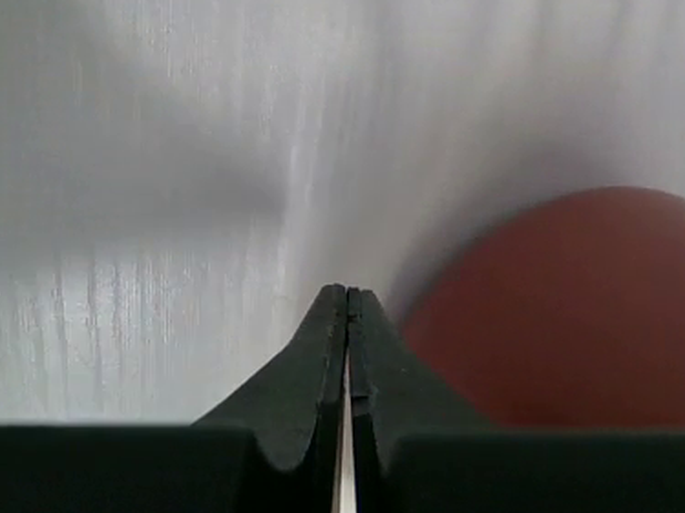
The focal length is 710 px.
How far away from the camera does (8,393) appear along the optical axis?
0.15 m

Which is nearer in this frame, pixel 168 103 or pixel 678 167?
pixel 168 103

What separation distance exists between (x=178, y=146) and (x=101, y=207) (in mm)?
20

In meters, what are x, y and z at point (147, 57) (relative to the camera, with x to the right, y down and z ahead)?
(-0.038, -0.039, 0.137)

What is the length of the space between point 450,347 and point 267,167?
0.06m

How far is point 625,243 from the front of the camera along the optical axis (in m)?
0.18

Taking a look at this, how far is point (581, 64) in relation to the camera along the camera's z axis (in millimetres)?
195

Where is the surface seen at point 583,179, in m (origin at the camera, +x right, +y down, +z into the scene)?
(0.074, -0.024, 0.215)

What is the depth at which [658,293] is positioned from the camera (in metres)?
0.16

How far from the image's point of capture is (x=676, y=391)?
0.14 meters

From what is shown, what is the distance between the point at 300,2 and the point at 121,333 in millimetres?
82

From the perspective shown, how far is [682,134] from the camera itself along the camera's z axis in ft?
0.76

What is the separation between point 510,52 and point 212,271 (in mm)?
93

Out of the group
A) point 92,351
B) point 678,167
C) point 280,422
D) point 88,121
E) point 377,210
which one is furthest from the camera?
point 678,167

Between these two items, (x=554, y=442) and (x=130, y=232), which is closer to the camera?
(x=554, y=442)

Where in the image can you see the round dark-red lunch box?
(632,320)

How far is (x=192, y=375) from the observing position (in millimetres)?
176

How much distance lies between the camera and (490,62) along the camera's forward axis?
0.586 ft
